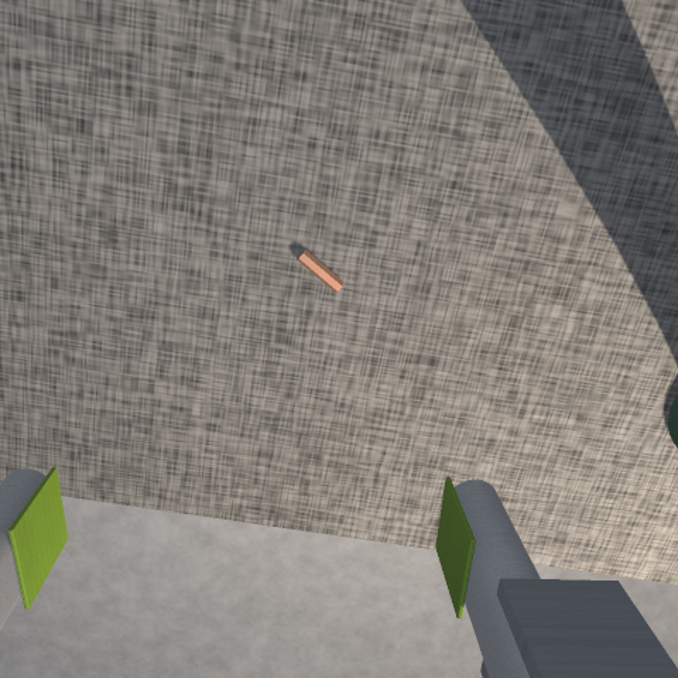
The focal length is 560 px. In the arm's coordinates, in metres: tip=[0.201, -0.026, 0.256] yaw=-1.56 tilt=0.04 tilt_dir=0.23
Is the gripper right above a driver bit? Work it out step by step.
Driver bit: at (319, 270)
Going straight down, the gripper lands at: (287, 268)
Gap right in the image ≈ 0.022 m
Gap up in the image ≈ 0.001 m
Image right, in the arm's axes = (cos(yaw), sin(yaw)) = (cos(-1.56), sin(-1.56)) = (0.011, -1.000)
Image up, in the arm's axes = (-sin(yaw), cos(yaw)) = (1.000, 0.011)
Move = gap right · image right + gap up · image up = 0.022 · (0.011, -1.000) + 0.001 · (1.000, 0.011) = (0.001, -0.022) m
Goal = tip + move = (0.201, -0.026) + (0.001, -0.022) = (0.202, -0.048) m
Distance to move = √(0.001² + (-0.022)²) = 0.022 m
Lined up (within 0.02 m)? 0.022 ≥ 0.02, so no
